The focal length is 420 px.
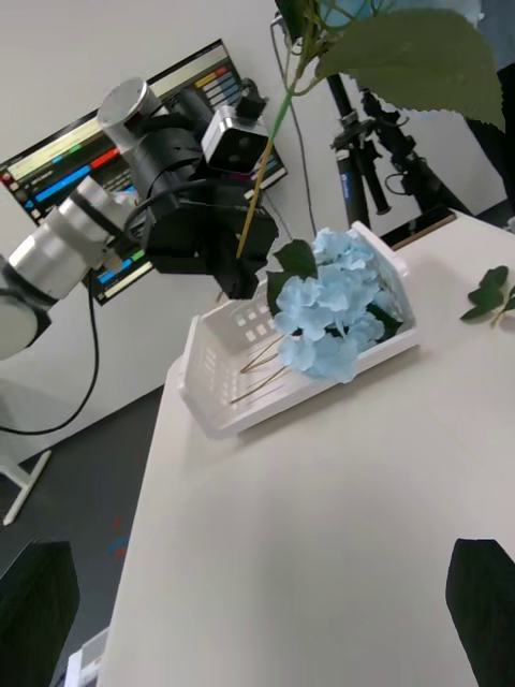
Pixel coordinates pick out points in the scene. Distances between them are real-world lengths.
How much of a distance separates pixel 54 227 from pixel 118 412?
8.786 feet

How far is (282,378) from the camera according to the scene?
2.314 feet

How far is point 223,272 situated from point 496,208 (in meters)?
2.585

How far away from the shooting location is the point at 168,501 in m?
0.629

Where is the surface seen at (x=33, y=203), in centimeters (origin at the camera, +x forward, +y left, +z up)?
(167.0, 87.1, 56.6)

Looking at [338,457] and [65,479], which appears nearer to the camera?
[338,457]

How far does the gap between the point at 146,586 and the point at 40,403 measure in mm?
2737

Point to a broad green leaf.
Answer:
(412, 59)

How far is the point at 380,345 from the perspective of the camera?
57.1 centimetres

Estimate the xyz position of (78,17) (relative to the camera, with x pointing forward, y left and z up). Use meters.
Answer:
(1.857, 0.771, 1.458)

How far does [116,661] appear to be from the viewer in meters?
0.462

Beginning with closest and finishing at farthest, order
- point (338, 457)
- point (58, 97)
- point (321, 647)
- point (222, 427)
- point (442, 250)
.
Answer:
point (321, 647), point (338, 457), point (222, 427), point (442, 250), point (58, 97)

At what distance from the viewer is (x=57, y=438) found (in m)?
3.066

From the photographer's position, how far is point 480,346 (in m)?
0.527

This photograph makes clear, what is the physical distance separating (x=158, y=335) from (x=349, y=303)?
2.222m

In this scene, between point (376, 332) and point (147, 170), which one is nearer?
point (147, 170)

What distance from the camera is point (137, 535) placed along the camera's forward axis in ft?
2.005

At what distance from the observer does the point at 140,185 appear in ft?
1.310
